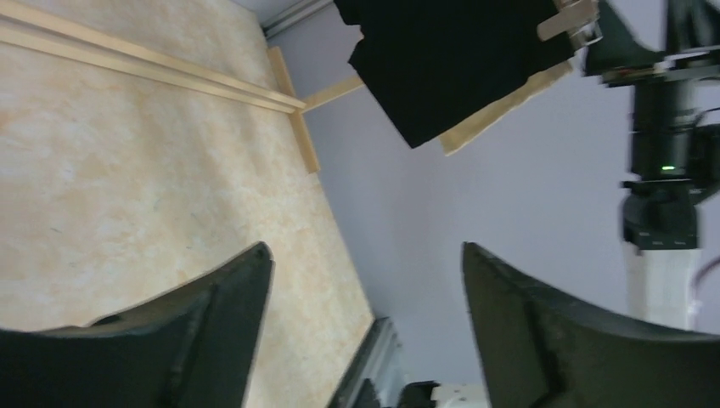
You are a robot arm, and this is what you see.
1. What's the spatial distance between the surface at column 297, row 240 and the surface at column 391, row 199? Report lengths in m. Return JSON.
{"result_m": 0.276}
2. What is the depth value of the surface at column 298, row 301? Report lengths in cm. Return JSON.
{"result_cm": 58.1}
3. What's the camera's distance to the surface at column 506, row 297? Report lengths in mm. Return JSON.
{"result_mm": 99}
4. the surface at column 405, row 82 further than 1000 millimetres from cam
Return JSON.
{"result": false}
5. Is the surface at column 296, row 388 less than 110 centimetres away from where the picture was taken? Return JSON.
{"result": true}
